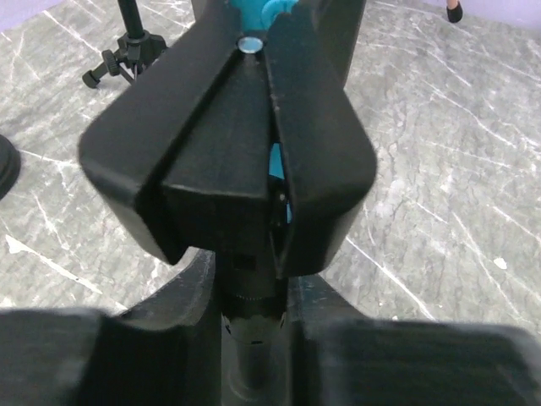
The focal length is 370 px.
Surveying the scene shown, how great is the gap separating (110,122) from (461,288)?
0.284m

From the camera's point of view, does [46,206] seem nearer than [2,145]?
Yes

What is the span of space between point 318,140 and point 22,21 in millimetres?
602

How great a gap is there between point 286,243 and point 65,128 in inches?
15.08

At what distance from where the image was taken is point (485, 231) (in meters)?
0.305

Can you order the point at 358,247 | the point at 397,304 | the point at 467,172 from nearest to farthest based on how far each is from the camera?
1. the point at 397,304
2. the point at 358,247
3. the point at 467,172

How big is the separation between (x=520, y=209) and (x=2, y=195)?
456 mm

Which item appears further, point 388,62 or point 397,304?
point 388,62

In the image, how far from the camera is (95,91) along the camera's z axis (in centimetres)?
40.9

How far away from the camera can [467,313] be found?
262mm

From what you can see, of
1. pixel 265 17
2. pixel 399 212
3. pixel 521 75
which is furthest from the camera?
pixel 521 75

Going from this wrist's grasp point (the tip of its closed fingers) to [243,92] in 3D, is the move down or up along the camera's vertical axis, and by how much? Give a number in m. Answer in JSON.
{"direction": "up", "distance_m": 0.040}

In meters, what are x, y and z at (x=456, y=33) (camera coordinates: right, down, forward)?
(0.263, -0.239, 0.508)

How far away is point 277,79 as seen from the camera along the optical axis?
7.1 centimetres

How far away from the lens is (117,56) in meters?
0.321

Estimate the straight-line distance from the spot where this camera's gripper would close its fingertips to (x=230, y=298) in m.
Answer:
0.042

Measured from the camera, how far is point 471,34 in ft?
1.669

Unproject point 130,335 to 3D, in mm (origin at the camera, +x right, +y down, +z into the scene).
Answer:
(-17, 16, 44)

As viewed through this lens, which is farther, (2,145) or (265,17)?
(2,145)

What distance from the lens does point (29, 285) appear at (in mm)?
269

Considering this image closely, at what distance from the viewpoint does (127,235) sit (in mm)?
296

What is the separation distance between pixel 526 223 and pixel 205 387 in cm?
32.5

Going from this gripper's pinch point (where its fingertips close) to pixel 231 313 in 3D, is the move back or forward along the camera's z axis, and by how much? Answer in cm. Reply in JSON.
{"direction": "back", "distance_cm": 3.3}

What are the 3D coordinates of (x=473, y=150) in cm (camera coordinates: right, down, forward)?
(20.6, -5.3, 36.5)

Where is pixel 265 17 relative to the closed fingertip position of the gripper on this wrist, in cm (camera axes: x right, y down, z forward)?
(0.2, -6.5, -5.8)

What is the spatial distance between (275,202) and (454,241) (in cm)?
28.4

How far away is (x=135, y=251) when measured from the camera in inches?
11.33
